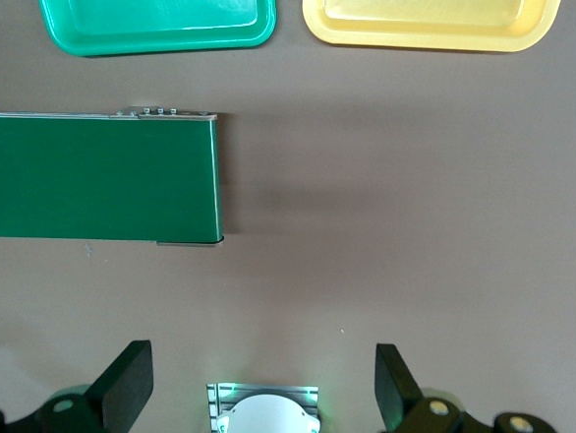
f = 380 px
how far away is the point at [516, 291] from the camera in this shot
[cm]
56.9
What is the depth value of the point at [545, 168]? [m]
0.485
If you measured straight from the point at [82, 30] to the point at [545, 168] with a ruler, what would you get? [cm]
59.3
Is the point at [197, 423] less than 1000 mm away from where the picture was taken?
yes
